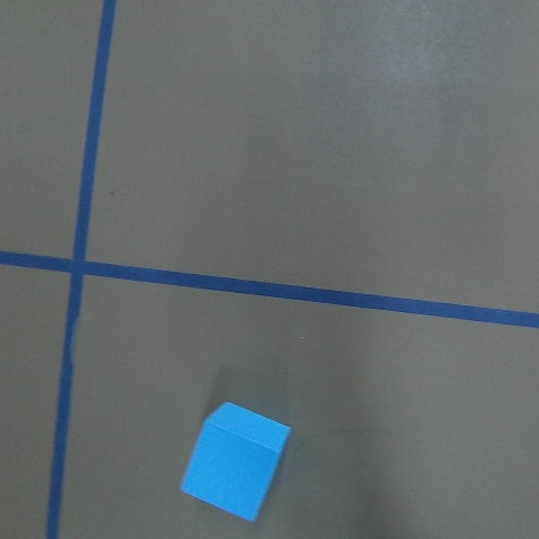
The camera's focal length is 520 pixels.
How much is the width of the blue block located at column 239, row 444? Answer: 2.0 inches
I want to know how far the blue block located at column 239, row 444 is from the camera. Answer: 12.7 inches
